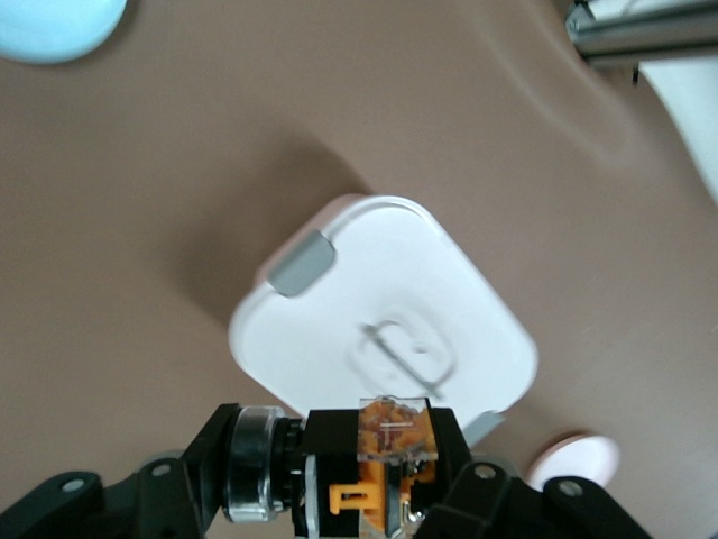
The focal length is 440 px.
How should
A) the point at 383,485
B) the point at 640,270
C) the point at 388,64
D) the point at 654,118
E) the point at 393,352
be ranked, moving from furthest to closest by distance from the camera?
the point at 640,270, the point at 654,118, the point at 388,64, the point at 393,352, the point at 383,485

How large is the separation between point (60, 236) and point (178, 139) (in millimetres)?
172

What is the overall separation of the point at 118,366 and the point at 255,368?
0.25 m

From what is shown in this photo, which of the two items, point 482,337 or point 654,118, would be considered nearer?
point 482,337

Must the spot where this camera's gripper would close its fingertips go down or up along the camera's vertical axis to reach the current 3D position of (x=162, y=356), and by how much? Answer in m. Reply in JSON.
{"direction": "down", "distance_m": 0.045}

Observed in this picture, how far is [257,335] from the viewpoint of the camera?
0.41 m

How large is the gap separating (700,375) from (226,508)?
1.01 m

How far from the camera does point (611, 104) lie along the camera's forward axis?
575 millimetres

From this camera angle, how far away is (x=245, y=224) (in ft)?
1.72

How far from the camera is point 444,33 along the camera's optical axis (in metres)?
0.49

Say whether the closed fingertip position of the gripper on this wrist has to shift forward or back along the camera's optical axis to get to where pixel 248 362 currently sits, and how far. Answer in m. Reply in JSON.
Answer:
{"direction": "forward", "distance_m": 0.256}

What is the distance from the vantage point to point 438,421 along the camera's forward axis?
142mm

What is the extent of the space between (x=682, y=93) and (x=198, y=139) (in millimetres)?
647

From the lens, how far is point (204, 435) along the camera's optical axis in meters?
0.13

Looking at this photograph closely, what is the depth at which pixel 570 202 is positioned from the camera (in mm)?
619

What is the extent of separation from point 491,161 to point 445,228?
105mm

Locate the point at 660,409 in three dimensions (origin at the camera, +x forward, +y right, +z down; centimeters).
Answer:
(85.6, 59.1, 26.8)

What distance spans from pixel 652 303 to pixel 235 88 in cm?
73.3

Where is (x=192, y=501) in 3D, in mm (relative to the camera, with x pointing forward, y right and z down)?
(94, -37, 49)

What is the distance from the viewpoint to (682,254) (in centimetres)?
71.0

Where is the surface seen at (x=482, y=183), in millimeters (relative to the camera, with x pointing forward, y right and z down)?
(576, 160, -120)

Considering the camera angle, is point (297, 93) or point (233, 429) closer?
point (233, 429)

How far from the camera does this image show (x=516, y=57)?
522 mm

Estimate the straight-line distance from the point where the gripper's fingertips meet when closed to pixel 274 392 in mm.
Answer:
295

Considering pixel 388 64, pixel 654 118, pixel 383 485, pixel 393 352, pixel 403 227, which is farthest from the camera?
pixel 654 118

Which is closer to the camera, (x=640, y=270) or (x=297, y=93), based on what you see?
(x=297, y=93)

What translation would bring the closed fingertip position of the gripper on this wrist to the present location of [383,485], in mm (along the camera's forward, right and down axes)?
(-42, 16, -3)
